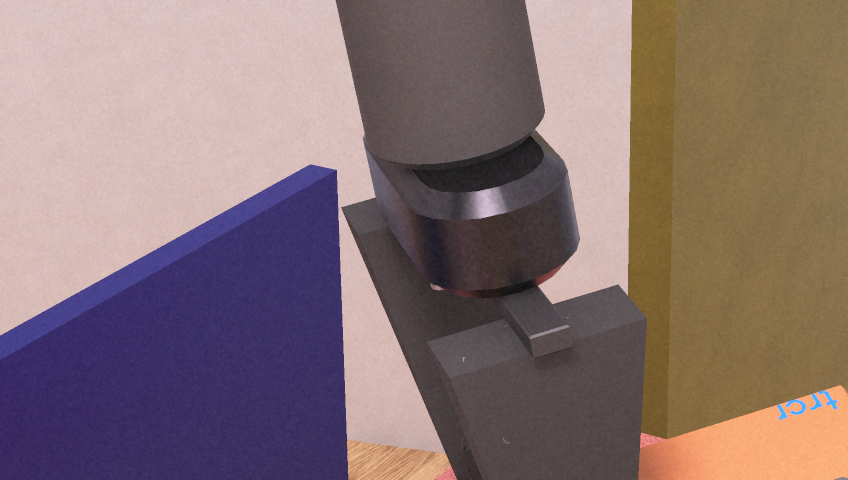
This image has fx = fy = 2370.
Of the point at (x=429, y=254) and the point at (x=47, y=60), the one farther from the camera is the point at (x=47, y=60).
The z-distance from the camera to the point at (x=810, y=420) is 0.63 m.
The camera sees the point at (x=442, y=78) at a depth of 0.54 m.
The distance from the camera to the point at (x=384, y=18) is 0.54 m.
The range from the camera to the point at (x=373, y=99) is 0.55 m.
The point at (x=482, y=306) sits 0.63 m from the camera.
